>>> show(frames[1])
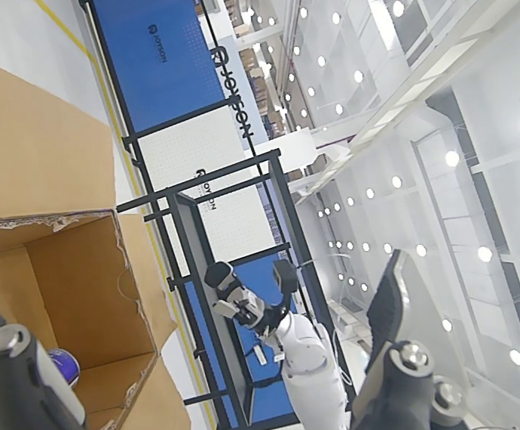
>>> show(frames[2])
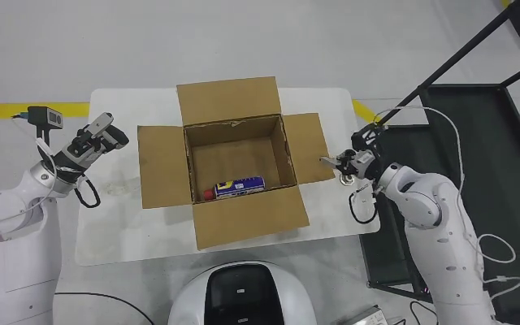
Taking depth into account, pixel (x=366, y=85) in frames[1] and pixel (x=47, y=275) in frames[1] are 5.8 metres apart.
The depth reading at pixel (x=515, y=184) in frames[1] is 4.6 metres.
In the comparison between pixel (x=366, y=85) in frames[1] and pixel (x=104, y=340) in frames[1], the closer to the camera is pixel (x=104, y=340) in frames[1].
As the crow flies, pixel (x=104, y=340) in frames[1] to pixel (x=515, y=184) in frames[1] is 5.3 metres.
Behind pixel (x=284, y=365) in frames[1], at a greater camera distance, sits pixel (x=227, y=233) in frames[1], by 2.6 metres.
